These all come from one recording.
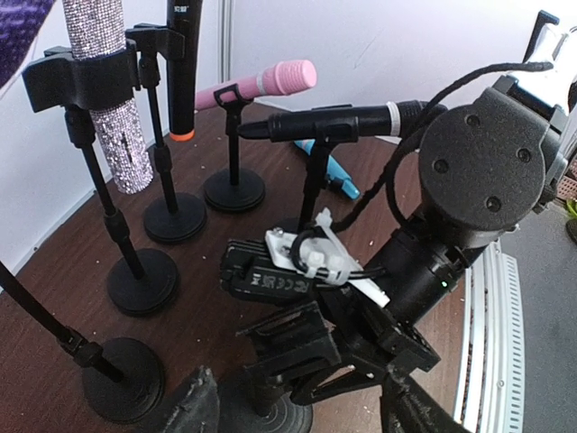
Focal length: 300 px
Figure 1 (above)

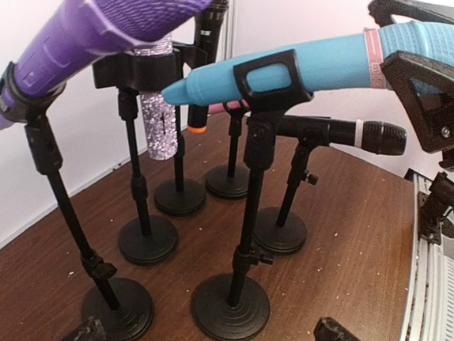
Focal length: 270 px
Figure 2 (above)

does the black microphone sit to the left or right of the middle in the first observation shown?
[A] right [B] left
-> B
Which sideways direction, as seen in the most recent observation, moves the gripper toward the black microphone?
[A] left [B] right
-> B
